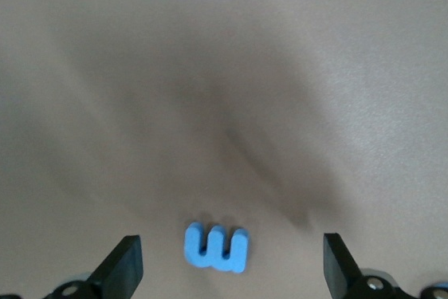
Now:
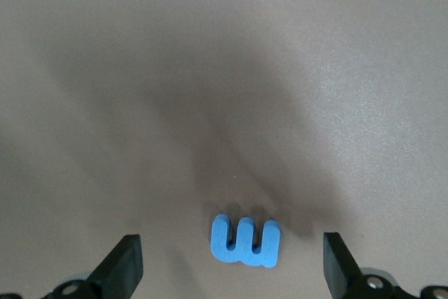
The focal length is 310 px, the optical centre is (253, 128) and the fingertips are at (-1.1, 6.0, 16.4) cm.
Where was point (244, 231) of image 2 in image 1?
[214, 239]
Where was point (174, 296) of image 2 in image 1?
[152, 297]
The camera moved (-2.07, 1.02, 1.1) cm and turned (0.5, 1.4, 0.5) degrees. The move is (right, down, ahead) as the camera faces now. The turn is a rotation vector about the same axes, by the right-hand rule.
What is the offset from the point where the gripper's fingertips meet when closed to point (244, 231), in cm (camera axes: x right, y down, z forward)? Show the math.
Match in image 1: (214, 239)
Lens distortion: small
Without the rotation = (214, 239) rotated by (-0.5, -1.4, -0.5) degrees = (207, 243)
Shift in x = 207 − 244 = -37 px
Pixels from centre = 207 − 253 = -46 px
Depth = (focal length × move right − pixels from centre × move ahead) ÷ shift = (310 × (-2.07) − (-46) × 1.1) ÷ (-37) = (-641.7 − (-50.6)) ÷ (-37) = -591.1 ÷ (-37) = 16.0 cm
Right of the camera = (x − centre x) × depth ÷ focal length = (244 − 253) × 16.0 ÷ 310 = -0.5 cm
Down from the camera = (y − centre y) × depth ÷ focal length = (231 − 128) × 16.0 ÷ 310 = 5.3 cm
From the fingertips = (right, down, depth) − fingertips = (-0.5, 5.3, 16.0) − (-1.1, 6.0, 16.4) = (0.6, -0.7, -0.4) cm
Is that point where the fingertips would close? yes
